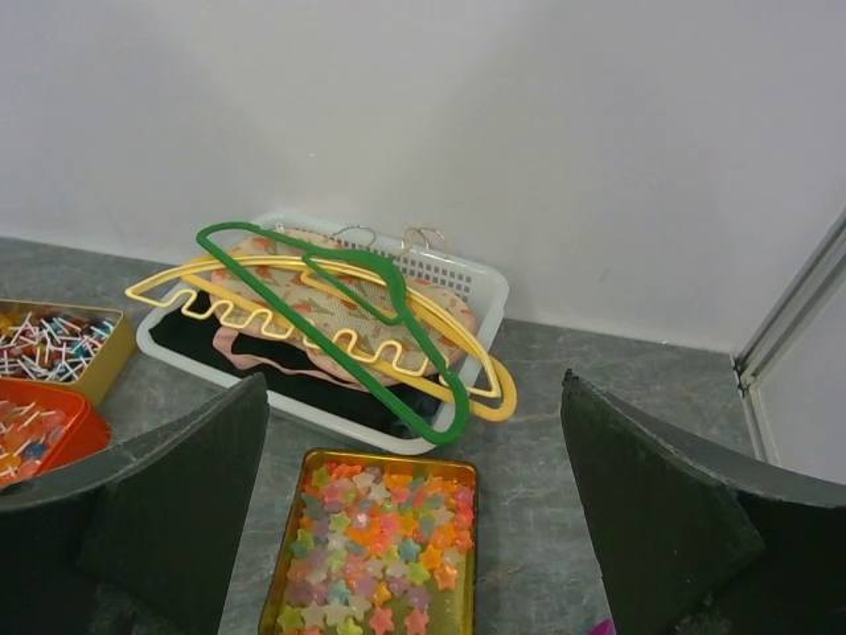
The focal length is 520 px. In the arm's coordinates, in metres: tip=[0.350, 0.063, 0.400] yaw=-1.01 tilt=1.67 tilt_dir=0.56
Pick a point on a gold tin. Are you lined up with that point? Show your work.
Gold tin: pixel (454, 468)
Going straight down, the gripper lands: below the image
Offset right in the image ~ 0.041 m
Offset up in the image ~ 0.170 m
Image right, in the arm's axes = (cos(yaw), sin(yaw)) = (cos(-1.01), sin(-1.01)) = (0.532, -0.847)
Image up, in the arm's axes = (-sin(yaw), cos(yaw)) = (0.847, 0.532)
Move = offset right * image right + offset up * image up = 0.041 * (0.532, -0.847) + 0.170 * (0.847, 0.532) = (0.166, 0.056) m
Target = tip + move = (0.350, 0.063) + (0.166, 0.056) = (0.516, 0.119) m
Length of the move = sqrt(0.166**2 + 0.056**2) = 0.175 m
Lined up (within 0.02 m)? 0.175 >= 0.02, so no
